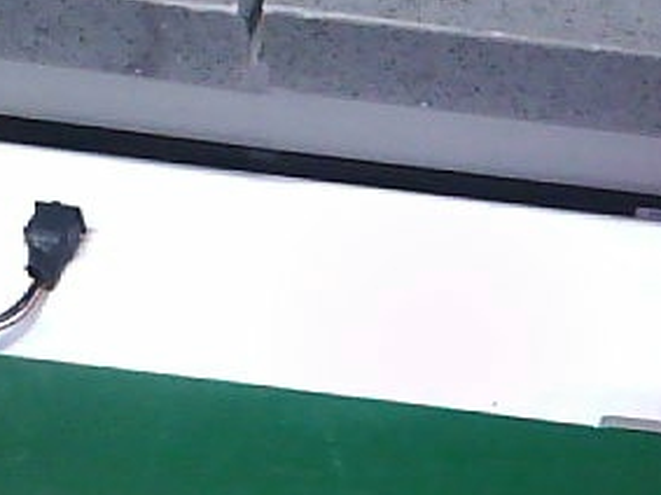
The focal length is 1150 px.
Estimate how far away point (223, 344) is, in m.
0.475
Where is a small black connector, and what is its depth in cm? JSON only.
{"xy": [54, 229], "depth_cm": 49.2}
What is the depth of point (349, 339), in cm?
48.0
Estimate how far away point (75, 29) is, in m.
0.477
